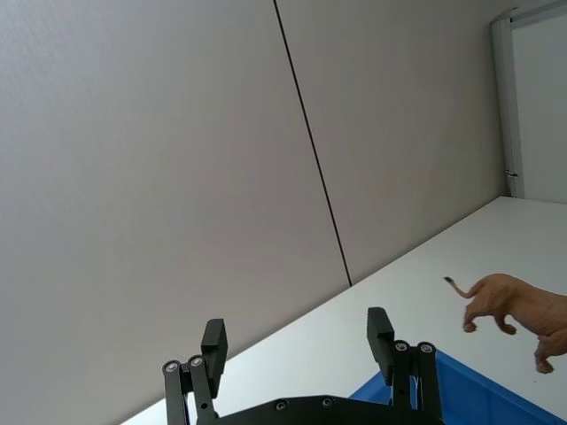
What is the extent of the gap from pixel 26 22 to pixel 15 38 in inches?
0.79

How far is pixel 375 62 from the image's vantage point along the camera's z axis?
0.558 metres

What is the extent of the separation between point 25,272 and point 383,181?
524 mm

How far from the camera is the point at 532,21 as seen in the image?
575 millimetres

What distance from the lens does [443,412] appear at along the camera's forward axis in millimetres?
343

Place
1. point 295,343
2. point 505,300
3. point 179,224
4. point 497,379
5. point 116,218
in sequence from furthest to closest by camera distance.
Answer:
point 295,343
point 179,224
point 116,218
point 497,379
point 505,300

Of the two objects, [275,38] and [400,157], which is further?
[400,157]

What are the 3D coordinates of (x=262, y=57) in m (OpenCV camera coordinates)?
(-0.031, -0.206, 0.480)

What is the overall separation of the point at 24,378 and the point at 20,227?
178 mm

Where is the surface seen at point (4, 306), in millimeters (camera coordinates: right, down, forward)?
(-310, 110, 383)

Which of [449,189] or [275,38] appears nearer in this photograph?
[275,38]

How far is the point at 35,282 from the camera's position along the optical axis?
0.394 metres

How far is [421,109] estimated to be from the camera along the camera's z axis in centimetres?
61.5

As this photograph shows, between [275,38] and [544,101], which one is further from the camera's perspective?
[544,101]

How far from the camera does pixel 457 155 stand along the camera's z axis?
67.3 centimetres

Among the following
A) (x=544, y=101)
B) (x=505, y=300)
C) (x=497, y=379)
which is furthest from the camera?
(x=544, y=101)

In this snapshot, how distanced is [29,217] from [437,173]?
63.8cm

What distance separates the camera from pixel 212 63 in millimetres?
452

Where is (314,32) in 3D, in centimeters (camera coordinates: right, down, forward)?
(4.3, -25.5, 50.6)

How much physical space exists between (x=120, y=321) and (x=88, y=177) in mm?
187

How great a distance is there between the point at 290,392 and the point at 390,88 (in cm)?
48.2

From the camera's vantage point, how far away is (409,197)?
638 mm

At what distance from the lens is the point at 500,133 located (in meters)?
0.710
